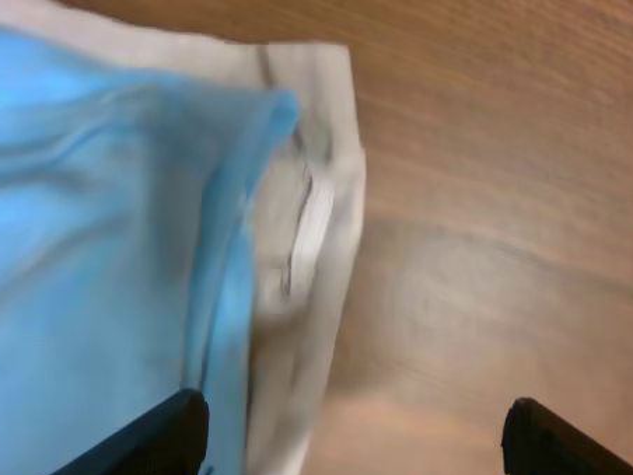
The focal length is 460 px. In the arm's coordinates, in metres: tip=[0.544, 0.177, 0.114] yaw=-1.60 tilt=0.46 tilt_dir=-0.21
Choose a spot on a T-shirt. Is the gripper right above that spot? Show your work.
T-shirt: at (51, 252)
Spot straight below the gripper: (336, 335)
Offset right in the picture: about -0.083 m
Offset up in the picture: about 0.034 m
Picture right, in the arm's axes = (cos(yaw), sin(yaw)) = (cos(-1.60), sin(-1.60)) = (-0.029, -1.000)
Picture up, in the arm's axes = (-sin(yaw), cos(yaw)) = (1.000, -0.029)
Move = offset right * picture right + offset up * picture up = -0.083 * (-0.029, -1.000) + 0.034 * (1.000, -0.029) = (0.036, 0.082) m
Goal = tip + move = (0.544, 0.177) + (0.036, 0.082) = (0.580, 0.259) m
Distance to move = sqrt(0.036^2 + 0.082^2) = 0.090 m
Lined up (within 0.02 m)? 0.090 >= 0.02, so no
